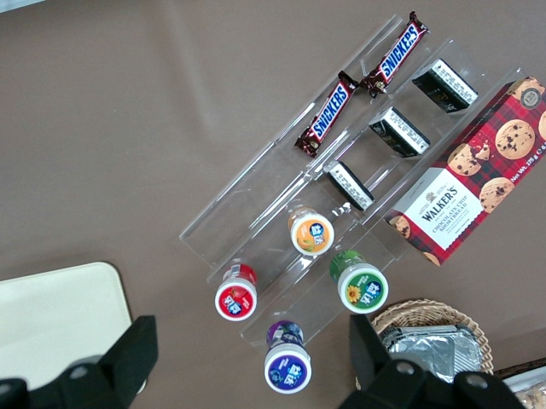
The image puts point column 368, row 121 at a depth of 56.4 centimetres.
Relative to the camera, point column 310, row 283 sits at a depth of 59.2 centimetres.
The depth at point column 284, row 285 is 59.2 centimetres.
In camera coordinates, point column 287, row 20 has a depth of 55.4 centimetres.
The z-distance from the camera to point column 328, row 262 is 58.3 centimetres.
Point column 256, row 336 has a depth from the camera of 58.7 centimetres.
